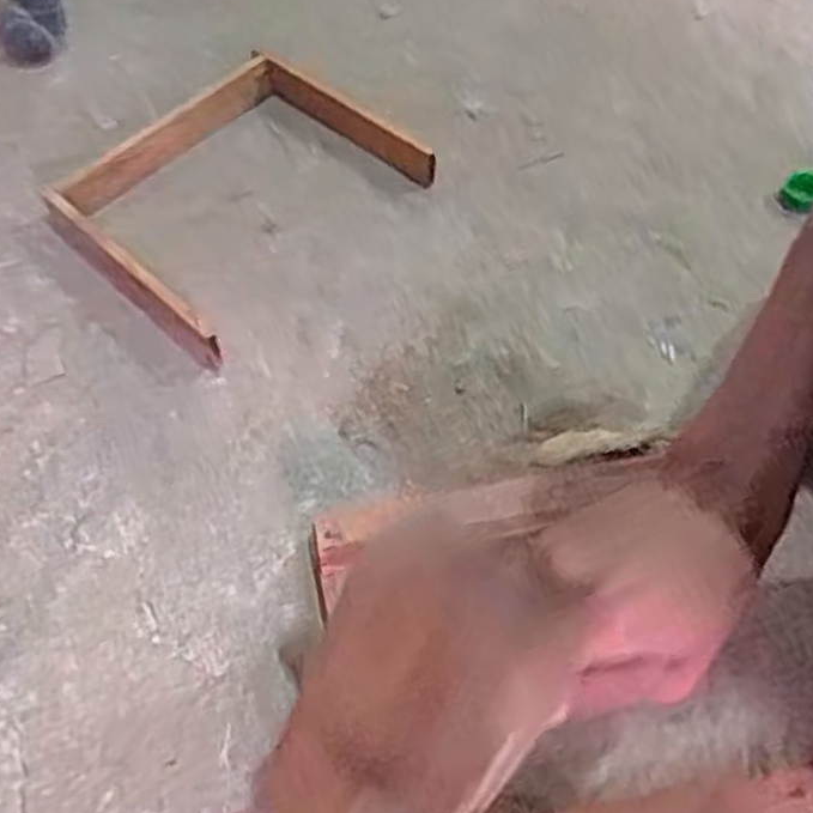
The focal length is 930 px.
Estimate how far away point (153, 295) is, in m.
0.725
